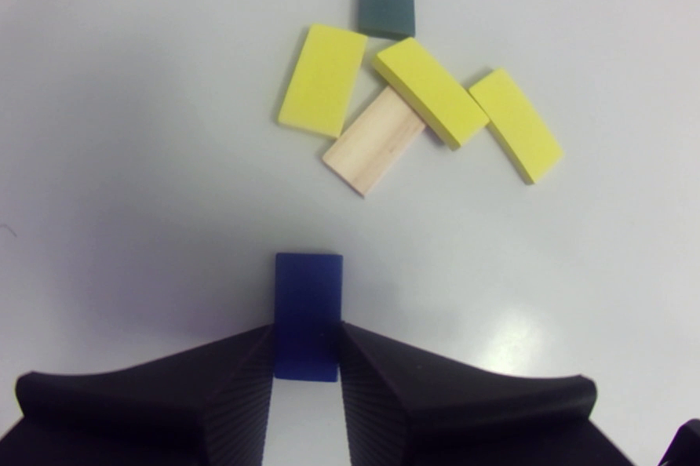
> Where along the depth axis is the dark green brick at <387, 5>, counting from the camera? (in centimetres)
11cm.
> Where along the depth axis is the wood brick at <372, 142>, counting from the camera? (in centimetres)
11cm.
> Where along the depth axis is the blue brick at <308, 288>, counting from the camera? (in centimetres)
12cm.
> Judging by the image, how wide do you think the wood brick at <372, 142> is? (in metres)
0.02m.
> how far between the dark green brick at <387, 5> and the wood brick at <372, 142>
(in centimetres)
6cm.
